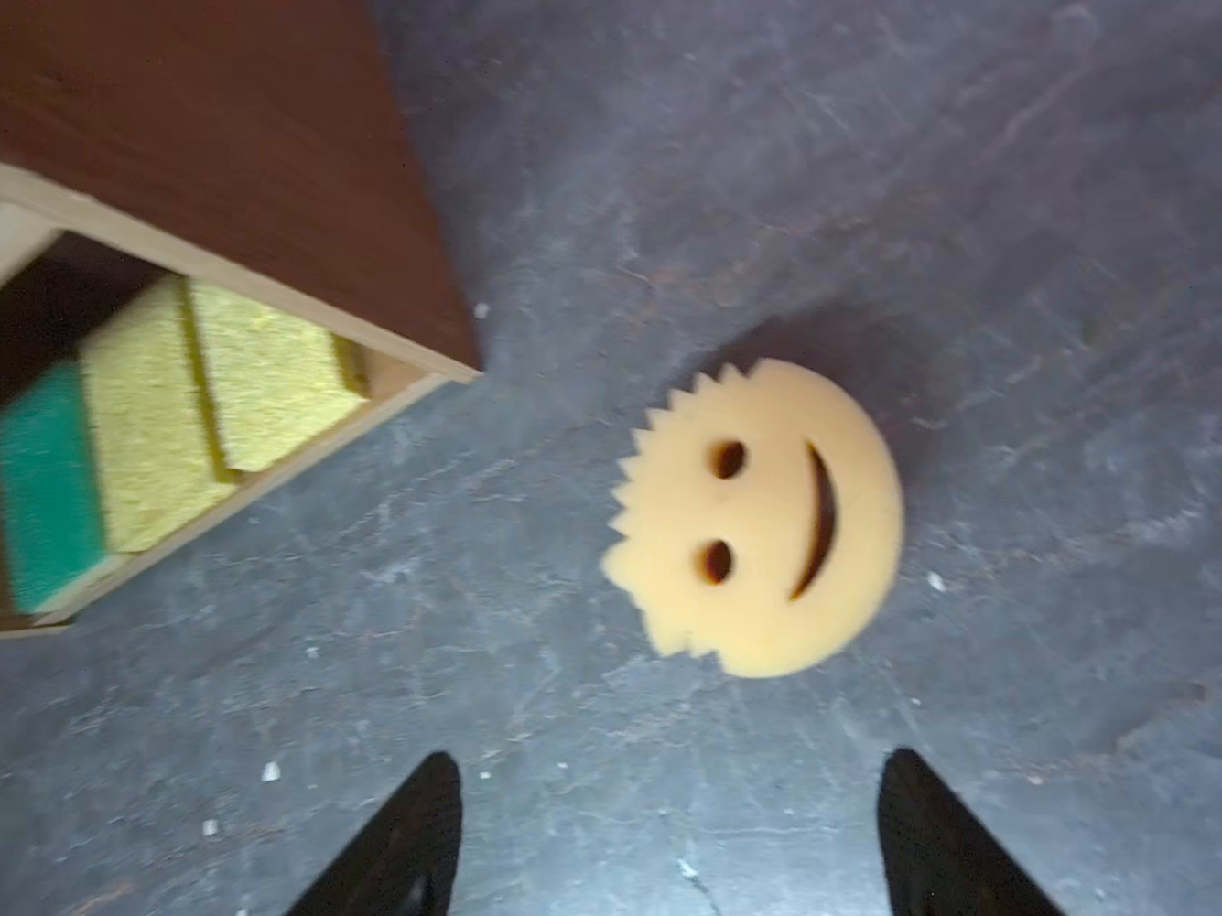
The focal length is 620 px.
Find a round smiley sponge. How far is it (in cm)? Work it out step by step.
Location: (753, 559)
Endpoints: (616, 491), (901, 544)
Apparent span = √((901 - 616)² + (544 - 491)²) = 290 px
Physical span ≈ 9.9 cm
Distance from the camera = focal length · physical span / apparent span = 620 · 9.9 / 290 = 21.2 cm
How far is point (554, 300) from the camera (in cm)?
29.1
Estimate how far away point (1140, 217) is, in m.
0.22
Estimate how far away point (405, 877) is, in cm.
7.6
